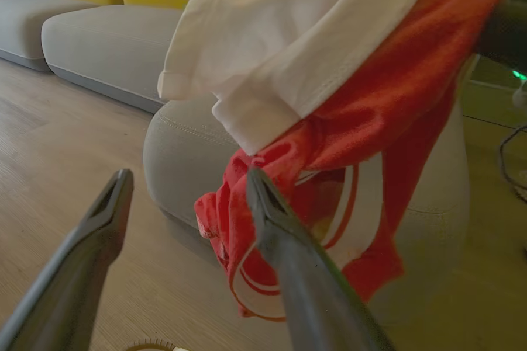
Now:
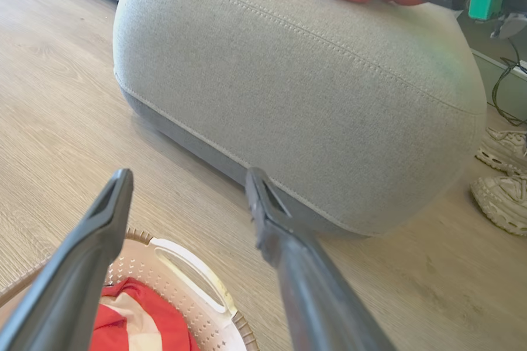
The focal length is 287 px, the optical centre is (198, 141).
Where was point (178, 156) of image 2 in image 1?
[209, 253]
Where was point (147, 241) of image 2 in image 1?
[170, 350]
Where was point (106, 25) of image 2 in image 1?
[144, 136]
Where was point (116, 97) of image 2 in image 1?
[154, 203]
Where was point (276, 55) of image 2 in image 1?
hidden
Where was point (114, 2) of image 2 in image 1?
[150, 112]
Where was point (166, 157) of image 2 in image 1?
[198, 255]
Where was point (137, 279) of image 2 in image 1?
out of view
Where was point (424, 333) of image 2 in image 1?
out of view
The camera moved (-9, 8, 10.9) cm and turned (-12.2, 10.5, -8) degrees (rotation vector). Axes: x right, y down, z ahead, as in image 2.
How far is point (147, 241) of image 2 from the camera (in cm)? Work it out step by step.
Match in image 1: (170, 350)
Lens distortion: small
With the camera's turn undone = (170, 350) rotated by (12.2, -10.5, 8) degrees = (99, 266)
Parallax in x = 99 − 147 = -48 px
Pixels from centre = 99 − 198 = -99 px
Depth = (focal length × move right − pixels from centre × move ahead) ÷ parallax = (287 × (-9) − (-99) × 10.9) ÷ (-48) = (-2583 − (-1079.1)) ÷ (-48) = -1503.9 ÷ (-48) = 31.3 cm
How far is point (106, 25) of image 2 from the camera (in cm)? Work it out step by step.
Match in image 1: (144, 136)
Lens distortion: small
With the camera's turn undone = (144, 136) rotated by (12.2, -10.5, 8) degrees = (90, 60)
Parallax in y = 60 − 25 = 35 px
Pixels from centre = 60 − 141 = -81 px
Depth = (focal length × move down − pixels from centre × move ahead) ÷ parallax = (287 × 8 − (-81) × 10.9) ÷ 35 = (2296 − (-882.9)) ÷ 35 = 3178.9 ÷ 35 = 90.8 cm
